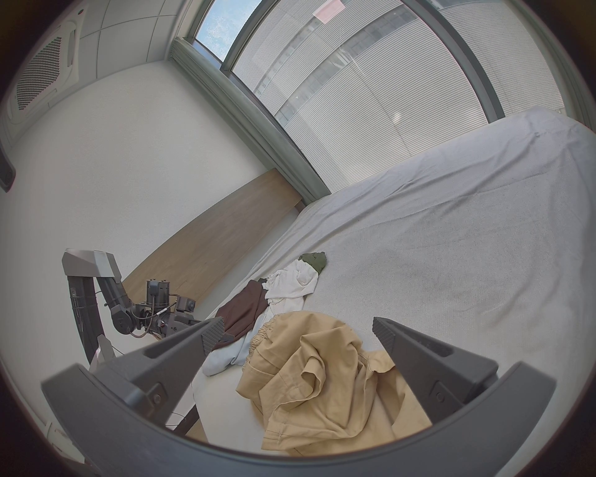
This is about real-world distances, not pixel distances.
Point (x=210, y=376) and point (x=267, y=99) are 1839 mm apart.
Point (x=316, y=142) and point (x=367, y=315) are 1331 mm apart.
Point (x=211, y=229) and point (x=294, y=253) are 586 mm apart.
Between point (x=367, y=315) and point (x=316, y=142), the greater distance from the camera belongs to point (x=316, y=142).
